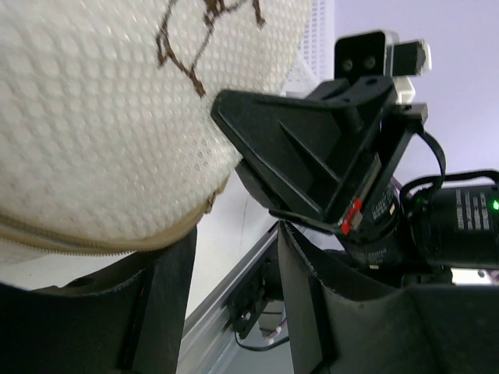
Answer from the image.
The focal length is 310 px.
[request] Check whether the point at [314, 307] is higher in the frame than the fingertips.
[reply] No.
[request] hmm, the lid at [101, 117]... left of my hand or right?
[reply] Left.
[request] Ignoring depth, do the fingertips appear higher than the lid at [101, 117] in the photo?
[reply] No.
